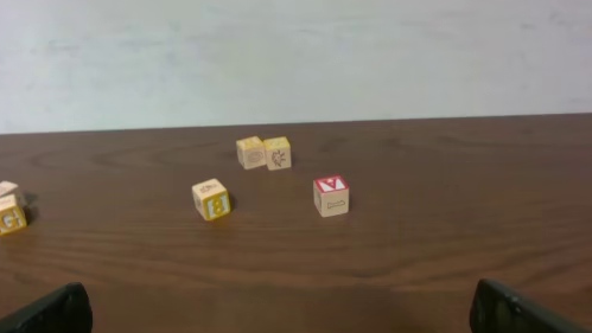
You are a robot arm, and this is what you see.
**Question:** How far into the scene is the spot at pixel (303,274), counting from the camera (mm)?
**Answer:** 331

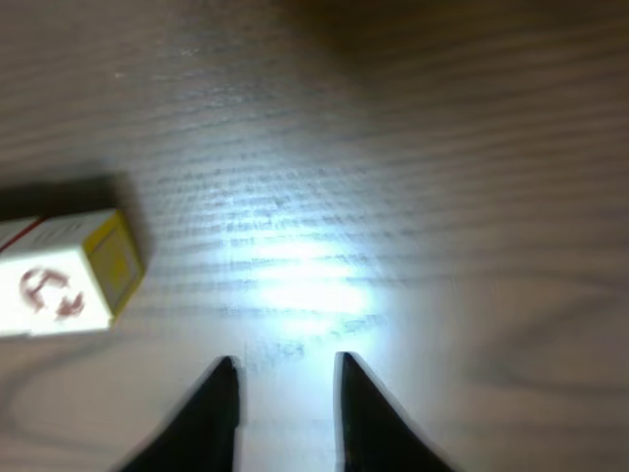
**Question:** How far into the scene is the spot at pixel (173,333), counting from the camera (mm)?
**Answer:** 172

